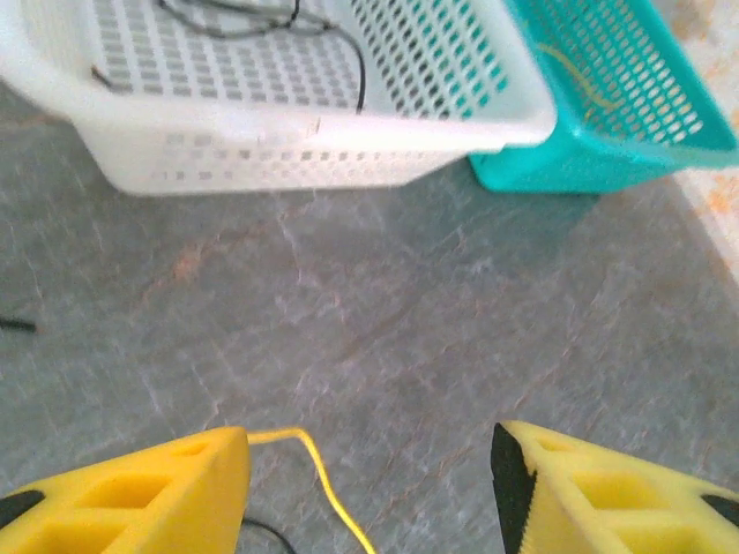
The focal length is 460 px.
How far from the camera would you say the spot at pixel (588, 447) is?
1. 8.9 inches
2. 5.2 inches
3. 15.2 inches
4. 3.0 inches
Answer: 4.
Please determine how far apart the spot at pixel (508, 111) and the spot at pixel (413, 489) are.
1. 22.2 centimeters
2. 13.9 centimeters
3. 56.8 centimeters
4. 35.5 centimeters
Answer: 1.
